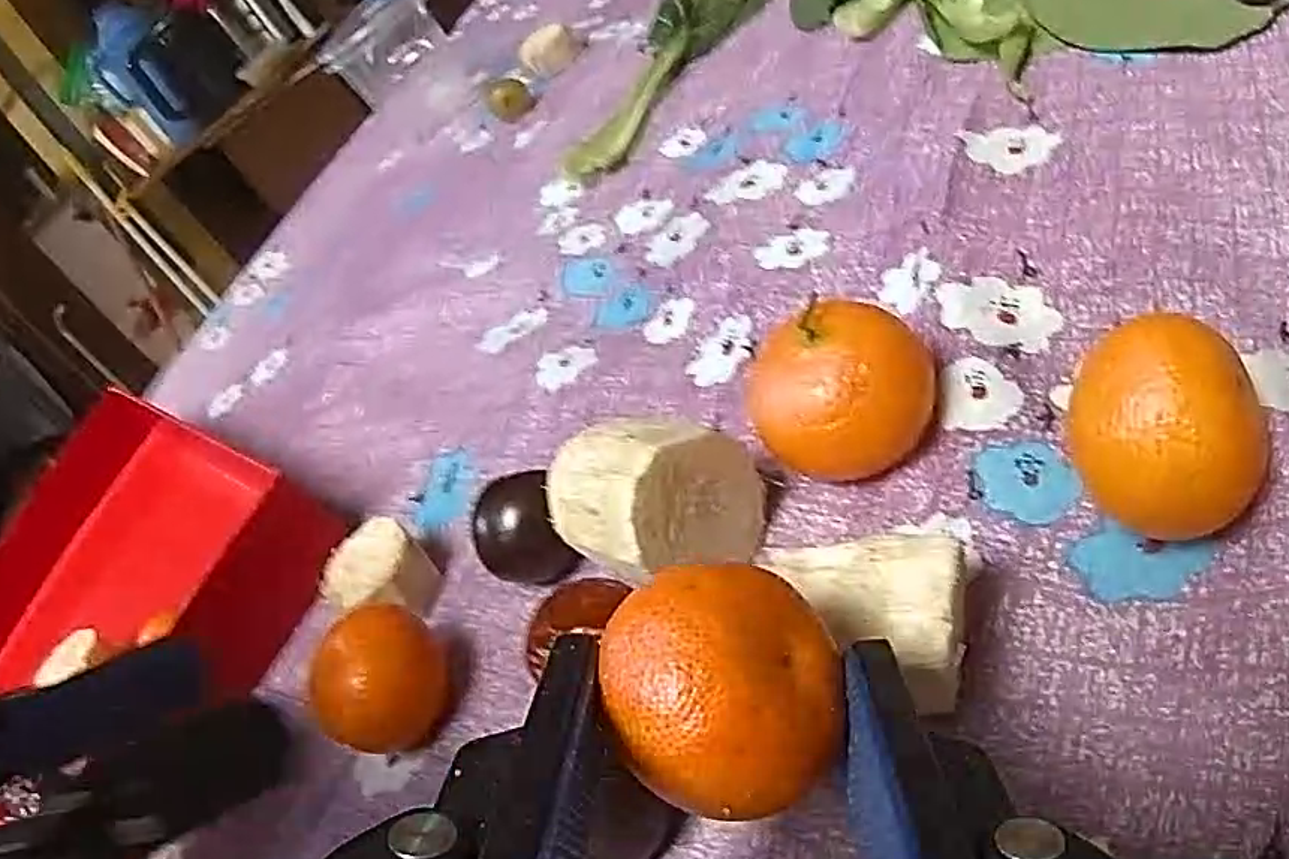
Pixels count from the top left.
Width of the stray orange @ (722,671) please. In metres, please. 0.029 metres.
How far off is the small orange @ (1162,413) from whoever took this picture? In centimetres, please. 12.4 centimetres.
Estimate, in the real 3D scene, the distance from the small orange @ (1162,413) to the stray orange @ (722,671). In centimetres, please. 7.4 centimetres.
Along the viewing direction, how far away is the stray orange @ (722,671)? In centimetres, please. 10.4 centimetres.
